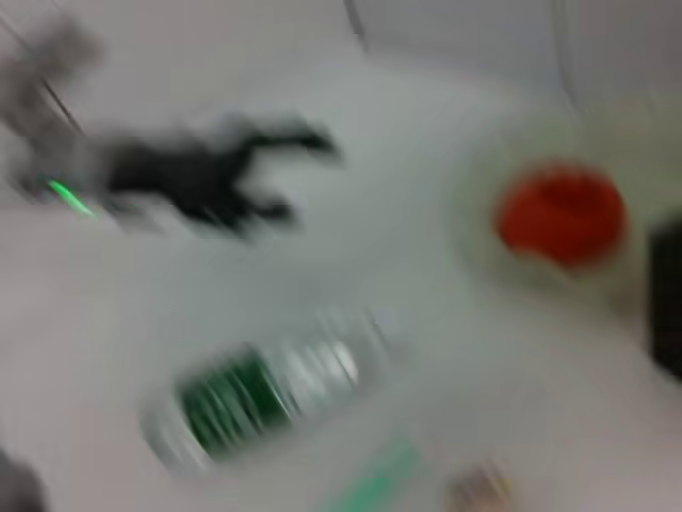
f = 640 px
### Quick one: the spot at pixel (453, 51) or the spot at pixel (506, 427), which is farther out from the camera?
The spot at pixel (453, 51).

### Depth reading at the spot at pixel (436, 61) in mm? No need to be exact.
714 mm.

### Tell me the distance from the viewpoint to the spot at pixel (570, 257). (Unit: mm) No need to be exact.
444 mm.

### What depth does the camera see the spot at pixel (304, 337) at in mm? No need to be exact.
472 mm.

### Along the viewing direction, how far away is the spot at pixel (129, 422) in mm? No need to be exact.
466 mm.

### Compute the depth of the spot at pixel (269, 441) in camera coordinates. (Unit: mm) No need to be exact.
419 mm.

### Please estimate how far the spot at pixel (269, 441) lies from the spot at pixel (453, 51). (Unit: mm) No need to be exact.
488 mm.

